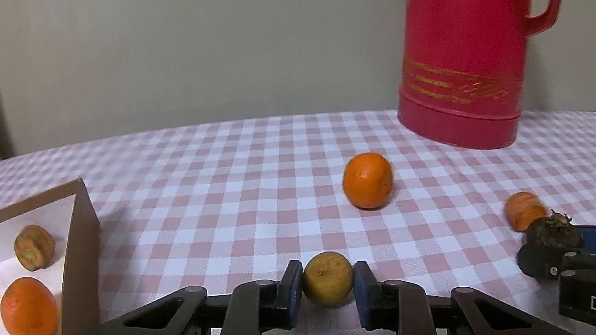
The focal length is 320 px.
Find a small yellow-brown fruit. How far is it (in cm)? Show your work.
Location: (327, 272)
Edge pixels: (328, 251), (328, 307)
Apparent size = 307 - 251 = 56 px
Actual size ~ 2.4 cm
Depth = focal length * actual size / apparent size = 320 * 2.4 / 56 = 13.7 cm
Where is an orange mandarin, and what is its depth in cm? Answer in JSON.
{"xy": [367, 180], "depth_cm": 21.2}
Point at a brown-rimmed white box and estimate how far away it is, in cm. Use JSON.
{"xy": [82, 234], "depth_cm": 16.0}
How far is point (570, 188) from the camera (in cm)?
24.6
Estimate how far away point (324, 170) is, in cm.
27.6
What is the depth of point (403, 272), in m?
0.18
